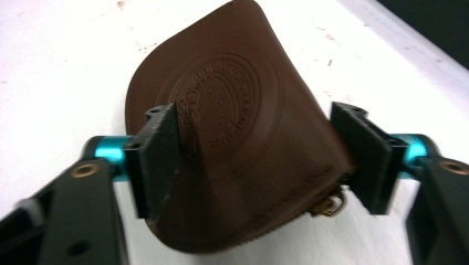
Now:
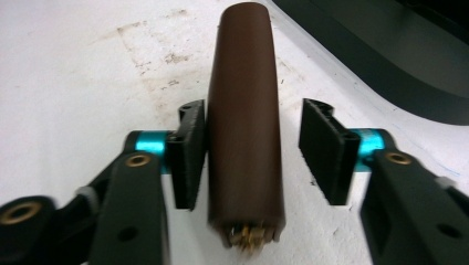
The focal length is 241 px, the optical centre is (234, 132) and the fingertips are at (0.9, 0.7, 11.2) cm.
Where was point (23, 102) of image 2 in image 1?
[9, 100]
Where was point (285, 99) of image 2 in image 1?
[334, 88]
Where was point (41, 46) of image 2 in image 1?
[31, 30]
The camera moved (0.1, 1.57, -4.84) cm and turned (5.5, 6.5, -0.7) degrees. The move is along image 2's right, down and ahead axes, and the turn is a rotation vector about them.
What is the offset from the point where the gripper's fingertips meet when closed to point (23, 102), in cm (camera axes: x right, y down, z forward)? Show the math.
Same point in image 1: (9, 100)
Lens distortion: small
With the camera's turn undone = (9, 100) rotated by (-5.5, -6.5, 0.7) degrees = (-46, 118)
Disparity in x = -46 - 23 = -69 px
Pixels from centre = -46 - 234 = -280 px
Depth = (focal length * move right - pixels from centre * move ahead) / disparity = (241 * 0.1 - (-280) * (-4.84)) / (-69) = (24.1 - 1355.2) / (-69) = -1331.1 / (-69) = 19.3 cm
Right of the camera = (x - centre x) * depth / focal length = (23 - 234) * 19.3 / 241 = -16.9 cm
Down from the camera = (y - centre y) * depth / focal length = (102 - 132) * 19.3 / 241 = -2.4 cm
From the fingertips = (right, down, depth) - fingertips = (-16.9, -2.4, 19.3) - (0.9, 0.7, 11.2) = (-17.8, -3.1, 8.1) cm
Would the fingertips close on that exact spot? no
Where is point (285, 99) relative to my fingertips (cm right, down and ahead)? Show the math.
Same point in image 1: (334, 88)
Lens distortion: small
With the camera's turn undone = (334, 88) rotated by (-5.5, -6.5, 0.7) degrees = (303, 114)
Disparity in x = 303 - 285 = 18 px
Pixels from centre = 303 - 234 = 69 px
Depth = (focal length * move right - pixels from centre * move ahead) / disparity = (241 * 0.1 - 69 * (-4.84)) / 18 = (24.1 - (-333.96)) / 18 = 358.06 / 18 = 19.9 cm
Right of the camera = (x - centre x) * depth / focal length = (285 - 234) * 19.9 / 241 = 4.2 cm
Down from the camera = (y - centre y) * depth / focal length = (99 - 132) * 19.9 / 241 = -2.7 cm
From the fingertips = (right, down, depth) - fingertips = (4.2, -2.7, 19.9) - (0.9, 0.7, 11.2) = (3.3, -3.4, 8.7) cm
Would the fingertips close on that exact spot? no
